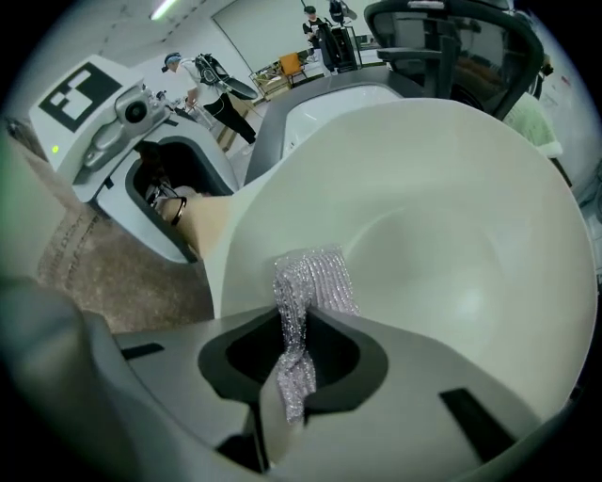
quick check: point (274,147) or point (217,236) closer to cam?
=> point (217,236)
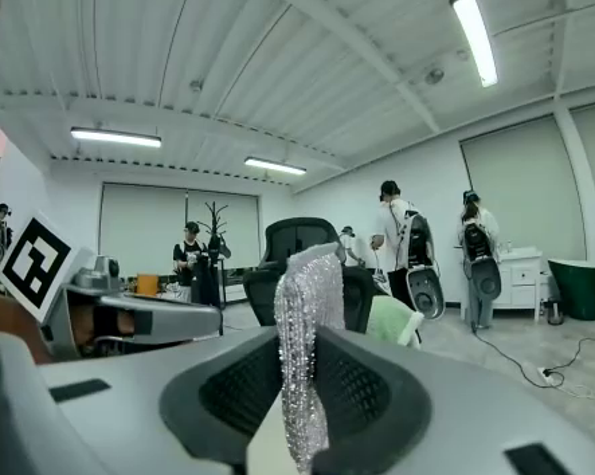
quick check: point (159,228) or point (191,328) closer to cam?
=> point (191,328)
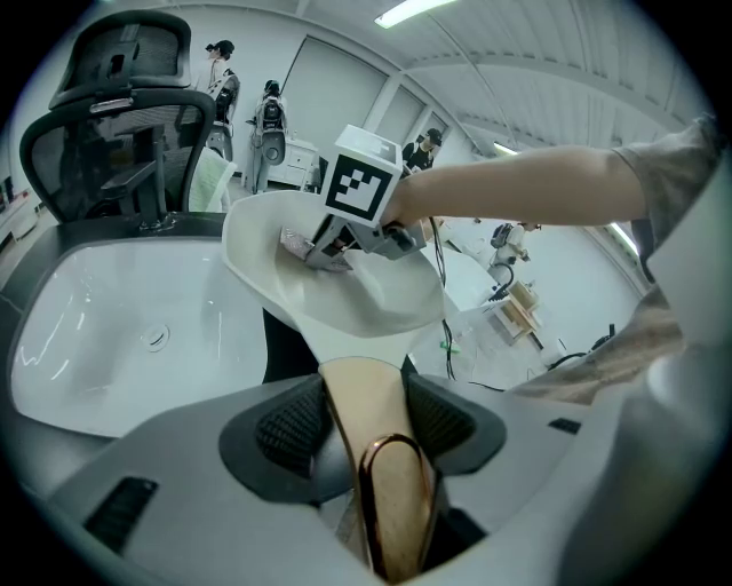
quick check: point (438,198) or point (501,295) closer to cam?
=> point (438,198)
